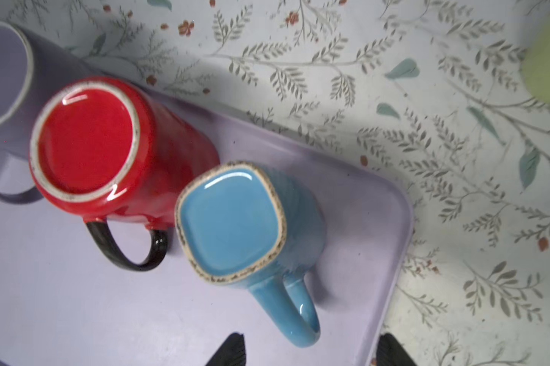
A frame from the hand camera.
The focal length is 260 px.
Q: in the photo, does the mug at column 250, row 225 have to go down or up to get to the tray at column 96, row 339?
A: Down
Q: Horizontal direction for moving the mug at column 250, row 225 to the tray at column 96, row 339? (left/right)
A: Left
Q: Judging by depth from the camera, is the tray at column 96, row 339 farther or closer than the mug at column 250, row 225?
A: Farther
